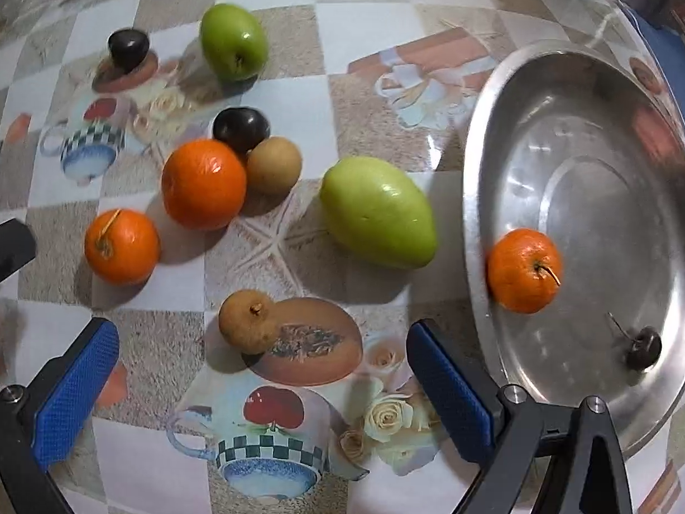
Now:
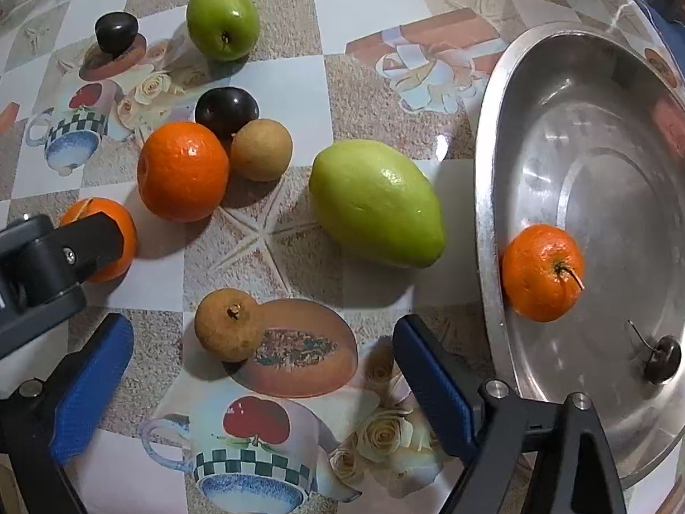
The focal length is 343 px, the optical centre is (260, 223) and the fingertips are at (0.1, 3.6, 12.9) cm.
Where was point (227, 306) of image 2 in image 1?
[249, 305]
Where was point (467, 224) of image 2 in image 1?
[456, 230]
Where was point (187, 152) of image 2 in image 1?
[211, 169]
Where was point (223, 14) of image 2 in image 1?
[235, 37]
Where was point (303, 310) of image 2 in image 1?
[313, 307]
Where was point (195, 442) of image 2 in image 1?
[217, 430]
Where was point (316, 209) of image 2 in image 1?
[325, 219]
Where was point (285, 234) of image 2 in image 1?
[296, 240]
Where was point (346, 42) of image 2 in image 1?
[348, 63]
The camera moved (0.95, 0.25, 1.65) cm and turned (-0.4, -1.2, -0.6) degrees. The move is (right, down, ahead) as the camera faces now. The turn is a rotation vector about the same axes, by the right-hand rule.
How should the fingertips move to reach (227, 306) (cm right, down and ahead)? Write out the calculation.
Match in image 1: (249, 305)
Lens distortion: small
With the camera's turn undone = (249, 305) rotated by (0.4, 1.2, 0.6) degrees = (255, 302)
Disparity in x = 255 − 227 = 28 px
Pixels from centre = 255 − 260 = -5 px
Depth = (focal length × move right − pixels from centre × move ahead) / disparity = (343 × 0.95 − (-5) × 1.65) / 28 = (325.85 − (-8.25)) / 28 = 334.1 / 28 = 11.9 cm
Right of the camera = (x − centre x) × depth / focal length = (227 − 260) × 11.9 / 343 = -1.1 cm
Down from the camera = (y − centre y) × depth / focal length = (306 − 223) × 11.9 / 343 = 2.9 cm
From the fingertips = (right, down, depth) − fingertips = (-1.1, 2.9, 11.9) − (0.1, 3.6, 12.9) = (-1.2, -0.7, -1.0) cm
Between the fingers? yes
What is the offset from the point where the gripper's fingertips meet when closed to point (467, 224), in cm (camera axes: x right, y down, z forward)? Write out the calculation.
Match in image 1: (456, 230)
Lens distortion: too large to triangulate
Estimated depth ≈ 12.4 cm
Right of the camera ≈ 8.6 cm
Down from the camera ≈ 0.1 cm
From the fingertips = (right, down, depth) − fingertips = (8.6, 0.1, 12.4) − (0.1, 3.6, 12.9) = (8.5, -3.5, -0.5) cm
Between the fingers? no
